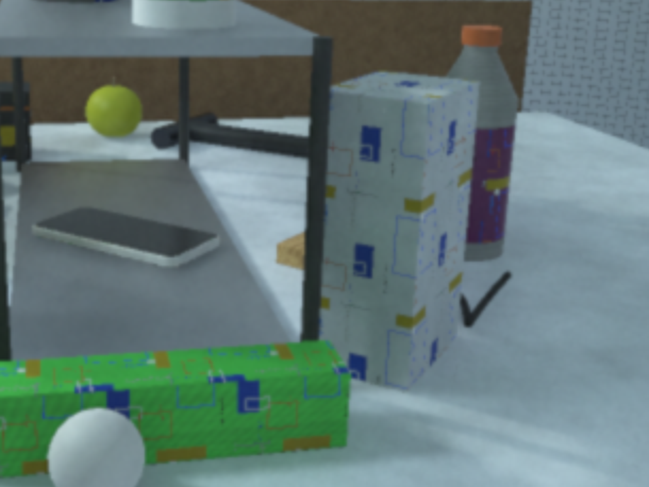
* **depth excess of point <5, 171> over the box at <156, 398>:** 51.2 cm.
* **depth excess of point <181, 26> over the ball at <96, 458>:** 9.4 cm.
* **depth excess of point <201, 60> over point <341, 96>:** 79.3 cm.
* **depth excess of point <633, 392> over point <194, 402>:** 10.8 cm.
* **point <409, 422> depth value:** 52.2 cm.
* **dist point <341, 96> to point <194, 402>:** 18.1 cm.
